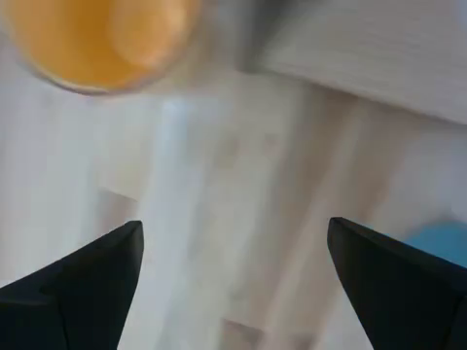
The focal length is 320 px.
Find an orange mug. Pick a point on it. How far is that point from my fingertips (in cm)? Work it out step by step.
Where the fingertips would meet: pixel (234, 233), depth ~ 11.0 cm
Orange mug: pixel (94, 39), depth ~ 13.5 cm
Ahead = object depth - fingertip depth = 13.5 - 11.0 = 2.5 cm
Right of the fingertips ~ -5.8 cm
Down from the fingertips ~ -7.9 cm
Distance = sqrt(ahead**2 + right**2 + down**2) = sqrt(2.5**2 + (-5.8)**2 + (-7.9)**2) = 10.1 cm
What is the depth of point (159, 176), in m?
0.240
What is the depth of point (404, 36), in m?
0.162
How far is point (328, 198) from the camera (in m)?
0.236
